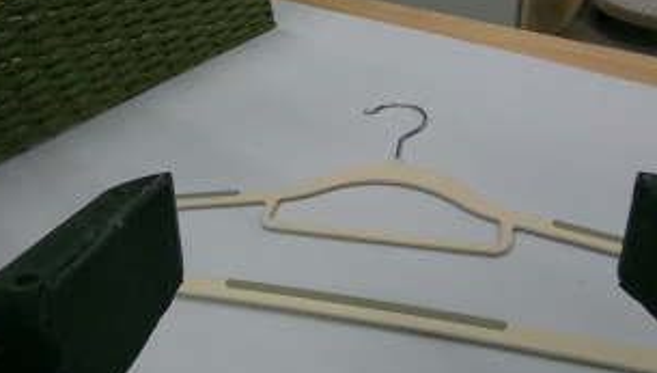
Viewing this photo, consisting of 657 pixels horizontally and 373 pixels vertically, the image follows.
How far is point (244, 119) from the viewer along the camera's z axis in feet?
1.309

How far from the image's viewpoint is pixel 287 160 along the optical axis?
348 mm

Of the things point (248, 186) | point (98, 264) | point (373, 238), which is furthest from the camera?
point (248, 186)

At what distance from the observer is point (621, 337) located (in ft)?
0.697

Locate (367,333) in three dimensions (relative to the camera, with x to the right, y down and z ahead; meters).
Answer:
(0.020, 0.072, 0.234)

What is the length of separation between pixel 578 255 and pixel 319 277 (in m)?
0.142

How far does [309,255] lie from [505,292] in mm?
110

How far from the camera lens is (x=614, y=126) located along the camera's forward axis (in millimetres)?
328

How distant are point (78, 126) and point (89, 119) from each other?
0.011 meters

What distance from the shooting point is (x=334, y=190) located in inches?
12.46

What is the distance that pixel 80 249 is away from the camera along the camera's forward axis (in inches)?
2.65

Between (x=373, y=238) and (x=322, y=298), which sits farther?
(x=373, y=238)

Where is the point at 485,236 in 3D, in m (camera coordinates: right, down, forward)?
(0.092, 0.029, 0.269)

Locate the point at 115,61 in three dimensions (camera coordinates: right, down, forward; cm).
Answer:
(-19.1, -11.3, 42.7)

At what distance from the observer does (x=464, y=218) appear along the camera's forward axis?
0.281 metres

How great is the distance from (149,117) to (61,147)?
0.073m

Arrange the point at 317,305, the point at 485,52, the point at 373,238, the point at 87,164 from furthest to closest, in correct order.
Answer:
the point at 485,52
the point at 87,164
the point at 373,238
the point at 317,305

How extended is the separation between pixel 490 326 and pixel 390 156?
0.147m

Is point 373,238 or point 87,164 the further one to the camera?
point 87,164

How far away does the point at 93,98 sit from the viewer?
0.426m

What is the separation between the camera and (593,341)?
0.211 metres

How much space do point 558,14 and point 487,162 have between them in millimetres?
1640

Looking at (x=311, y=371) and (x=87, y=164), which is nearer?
(x=311, y=371)
